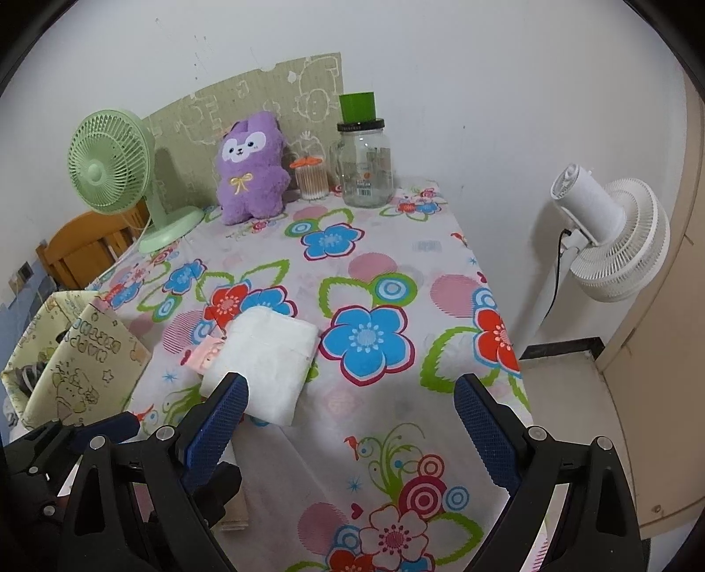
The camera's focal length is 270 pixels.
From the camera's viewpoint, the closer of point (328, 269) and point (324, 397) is point (324, 397).
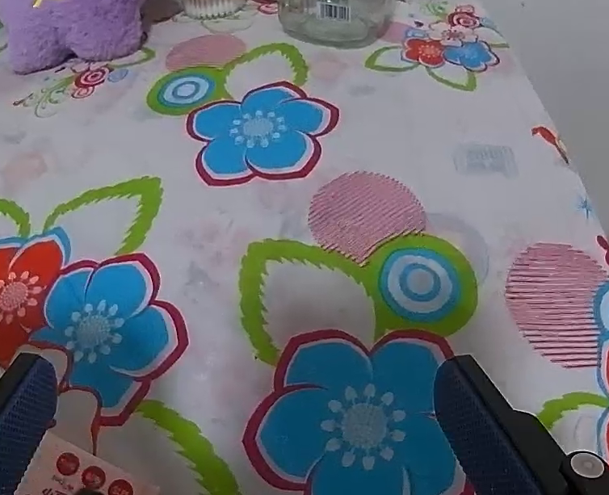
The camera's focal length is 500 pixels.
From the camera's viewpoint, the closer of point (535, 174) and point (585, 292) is point (585, 292).
